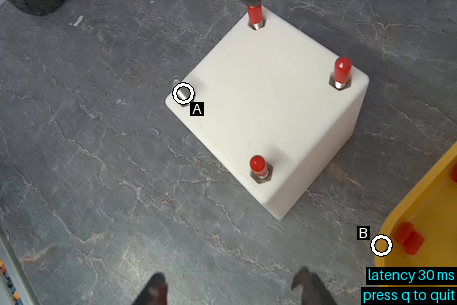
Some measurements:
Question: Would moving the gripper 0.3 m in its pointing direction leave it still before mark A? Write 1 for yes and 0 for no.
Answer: 0

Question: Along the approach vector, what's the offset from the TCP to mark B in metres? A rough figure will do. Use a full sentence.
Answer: The forward offset of mark B from the gripper's fingertips along the gripper's pointing direction is 0.09 m.

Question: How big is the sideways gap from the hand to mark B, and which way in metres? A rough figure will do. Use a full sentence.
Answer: Seen from the wrist camera, mark B is offset from the fingertips by 0.10 m to the right.

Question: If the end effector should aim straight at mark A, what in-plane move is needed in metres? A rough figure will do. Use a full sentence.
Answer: The alignment correction needed for mark A in the gripper's frame is 0.04 m to the left and 0.00 m up.

